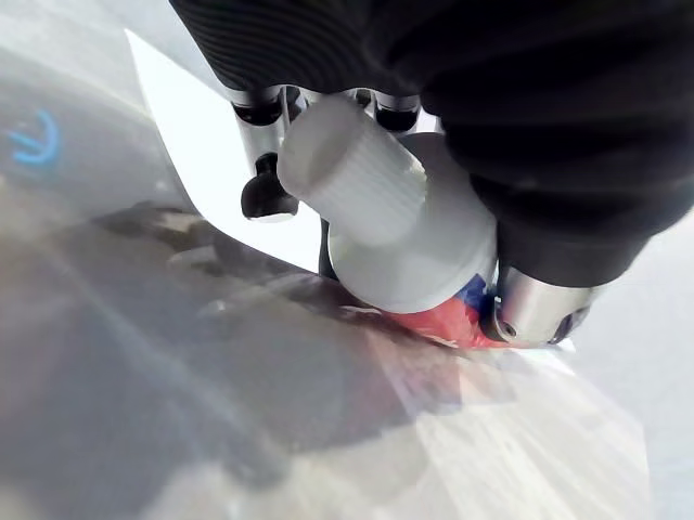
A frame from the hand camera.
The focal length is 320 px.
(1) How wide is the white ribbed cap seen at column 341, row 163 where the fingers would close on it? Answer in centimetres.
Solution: I'd estimate 1.6 centimetres.
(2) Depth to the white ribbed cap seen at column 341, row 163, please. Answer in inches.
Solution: Roughly 1.8 inches.
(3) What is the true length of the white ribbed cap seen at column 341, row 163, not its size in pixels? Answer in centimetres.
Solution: About 2.5 centimetres.
